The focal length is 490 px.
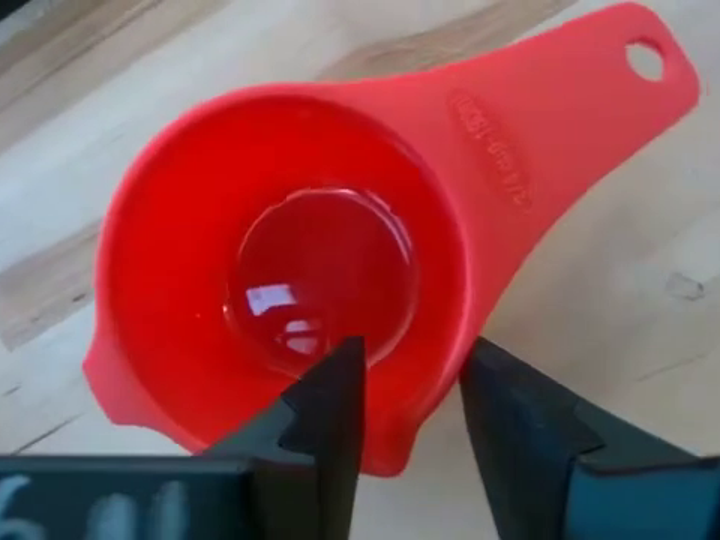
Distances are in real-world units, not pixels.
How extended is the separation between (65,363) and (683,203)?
193 millimetres

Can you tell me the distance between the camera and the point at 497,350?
96 millimetres

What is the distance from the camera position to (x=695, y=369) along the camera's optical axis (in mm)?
133

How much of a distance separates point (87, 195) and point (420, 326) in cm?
11.3

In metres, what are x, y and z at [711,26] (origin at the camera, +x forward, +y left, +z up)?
(0.134, -0.099, 0.069)

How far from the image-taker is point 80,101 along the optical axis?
0.157 m

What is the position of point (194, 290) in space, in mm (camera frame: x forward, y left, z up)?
(123, 42, -5)

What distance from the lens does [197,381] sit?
11.3 cm

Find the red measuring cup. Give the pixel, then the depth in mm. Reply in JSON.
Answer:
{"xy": [296, 285], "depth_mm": 136}

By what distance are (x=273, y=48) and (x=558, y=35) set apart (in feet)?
0.282

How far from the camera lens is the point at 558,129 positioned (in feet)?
0.315

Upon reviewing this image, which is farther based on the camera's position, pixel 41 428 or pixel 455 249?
pixel 41 428

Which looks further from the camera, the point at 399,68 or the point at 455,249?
the point at 399,68

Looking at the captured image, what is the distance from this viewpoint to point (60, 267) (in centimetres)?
15.7

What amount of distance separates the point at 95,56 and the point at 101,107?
16 millimetres

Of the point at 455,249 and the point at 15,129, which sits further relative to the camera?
the point at 15,129

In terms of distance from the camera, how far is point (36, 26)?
0.520 ft

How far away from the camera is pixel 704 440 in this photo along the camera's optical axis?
0.133 metres
